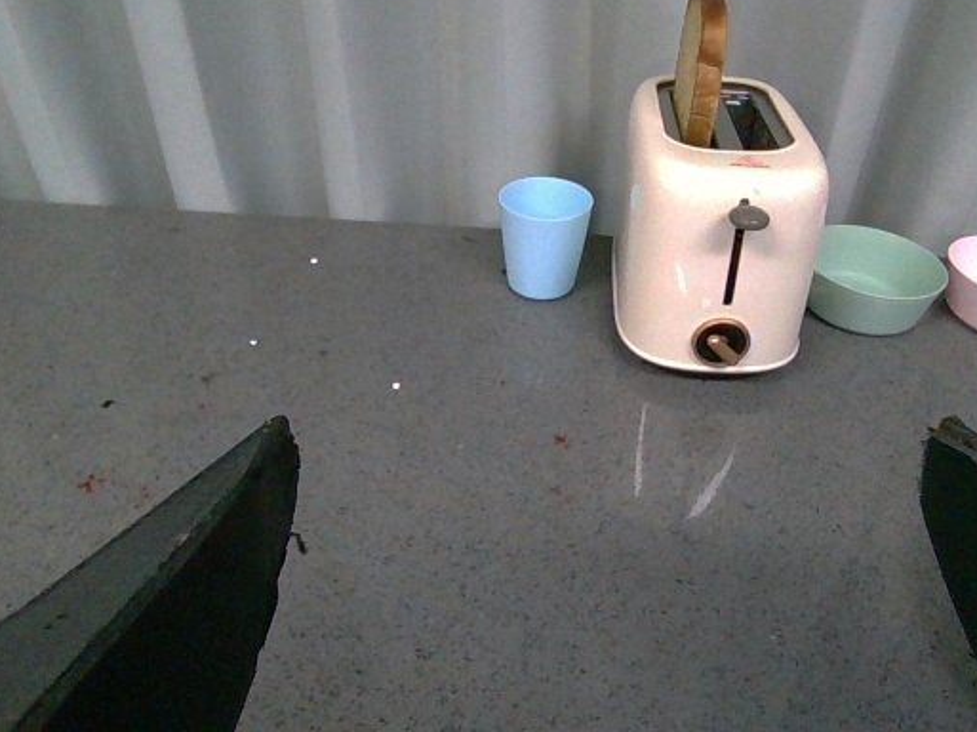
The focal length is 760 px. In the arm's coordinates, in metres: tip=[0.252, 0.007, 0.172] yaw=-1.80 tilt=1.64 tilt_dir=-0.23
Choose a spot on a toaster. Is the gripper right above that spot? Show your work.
Toaster: at (718, 225)
Spot straight below the gripper: below the picture
Gap right in the picture ≈ 0.111 m
Gap up in the picture ≈ 0.369 m
Picture right, in the arm's axes = (cos(yaw), sin(yaw)) = (cos(-1.80), sin(-1.80)) = (-0.227, -0.974)
Picture up, in the arm's axes = (-sin(yaw), cos(yaw)) = (0.974, -0.227)
Move = gap right × picture right + gap up × picture up = 0.111 × (-0.227, -0.974) + 0.369 × (0.974, -0.227) = (0.334, -0.192) m
Target = tip + move = (0.252, 0.007) + (0.334, -0.192) = (0.586, -0.185) m
Length of the move = √(0.334² + (-0.192)²) = 0.385 m
Lined up (within 0.02 m)? 0.385 ≥ 0.02, so no
